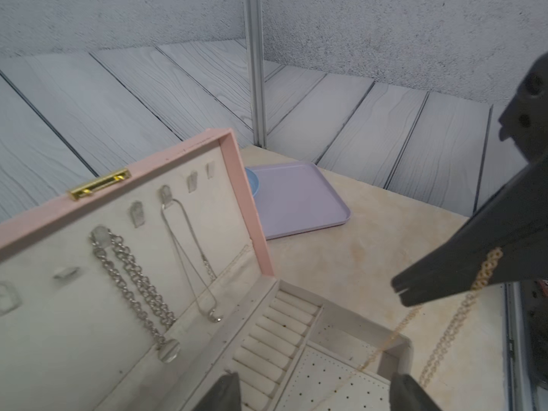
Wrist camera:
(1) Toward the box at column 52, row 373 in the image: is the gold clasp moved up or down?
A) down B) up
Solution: A) down
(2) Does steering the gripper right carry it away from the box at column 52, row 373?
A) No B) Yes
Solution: B) Yes
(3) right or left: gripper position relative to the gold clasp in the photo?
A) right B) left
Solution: A) right
